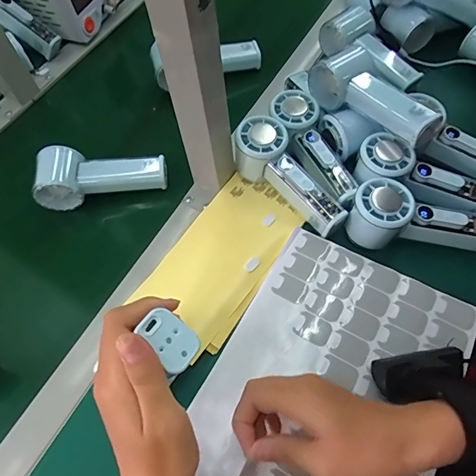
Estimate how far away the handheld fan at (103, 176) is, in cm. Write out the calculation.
Edge pixels: (35, 176), (167, 188)
True size: about 15.8 cm
Apparent size = sqrt((167 - 35)^2 + (188 - 176)^2) = 133 px
Focal length: about 400 px
Distance = focal length * true size / apparent size = 400 * 15.8 / 133 = 47.5 cm
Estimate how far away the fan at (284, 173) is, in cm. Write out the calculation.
Edge pixels: (241, 121), (326, 237)
True size: about 16.3 cm
Apparent size = sqrt((326 - 241)^2 + (237 - 121)^2) = 144 px
Distance = focal length * true size / apparent size = 400 * 16.3 / 144 = 45.3 cm
